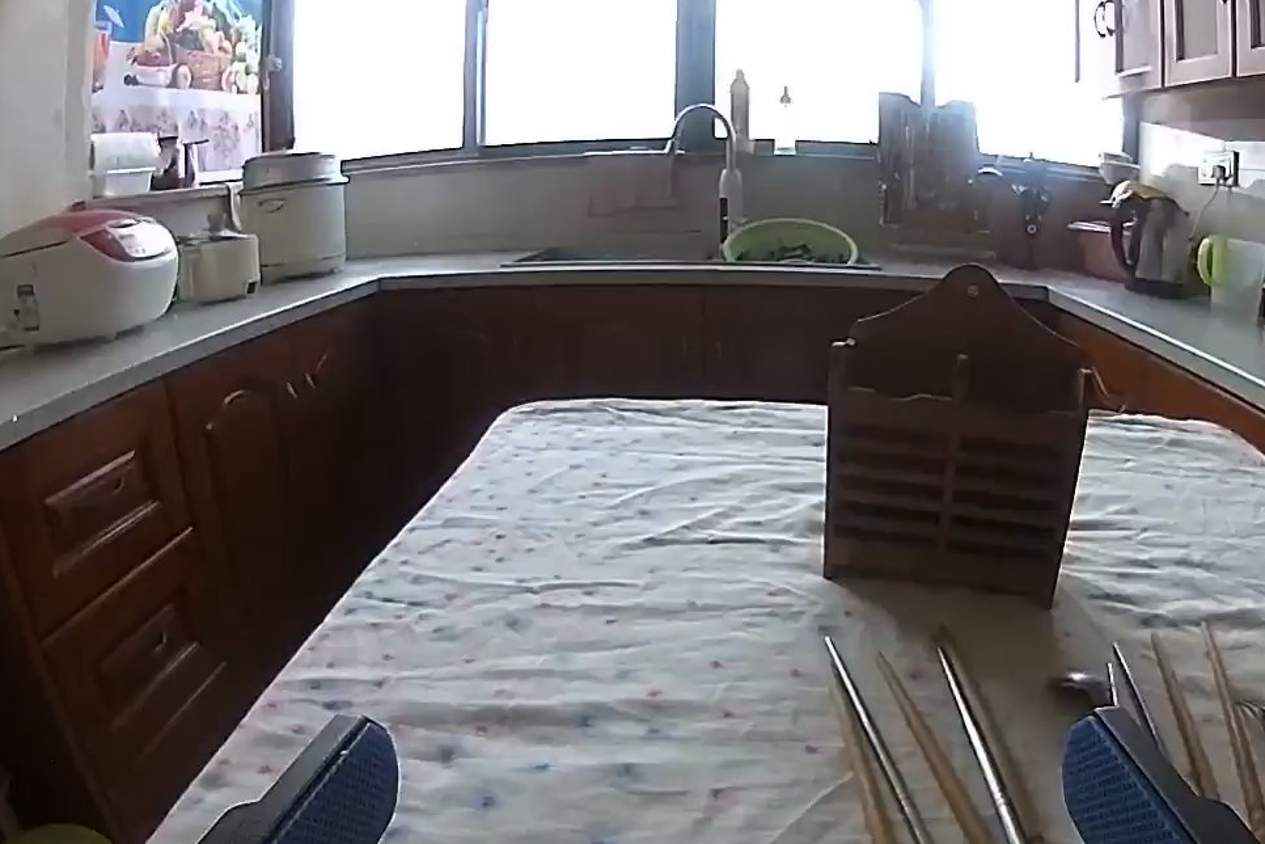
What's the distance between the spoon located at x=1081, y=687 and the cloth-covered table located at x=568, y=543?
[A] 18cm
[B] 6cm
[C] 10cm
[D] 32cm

D

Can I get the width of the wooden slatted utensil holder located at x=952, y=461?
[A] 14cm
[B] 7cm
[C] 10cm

A

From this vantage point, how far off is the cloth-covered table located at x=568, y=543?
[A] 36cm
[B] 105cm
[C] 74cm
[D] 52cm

D

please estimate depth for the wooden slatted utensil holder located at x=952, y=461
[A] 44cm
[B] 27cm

A

